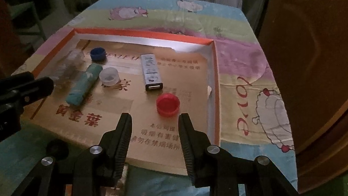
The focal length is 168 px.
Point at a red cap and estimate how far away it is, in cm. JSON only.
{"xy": [167, 104], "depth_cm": 21.6}
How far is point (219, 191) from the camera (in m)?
0.05
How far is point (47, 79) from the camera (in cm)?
13.9
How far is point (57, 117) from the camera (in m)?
0.21
